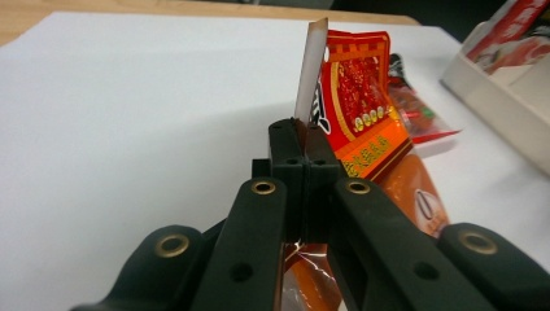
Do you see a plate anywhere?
No

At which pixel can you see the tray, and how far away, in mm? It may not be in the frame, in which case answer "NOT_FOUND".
column 493, row 106, 392 millimeters

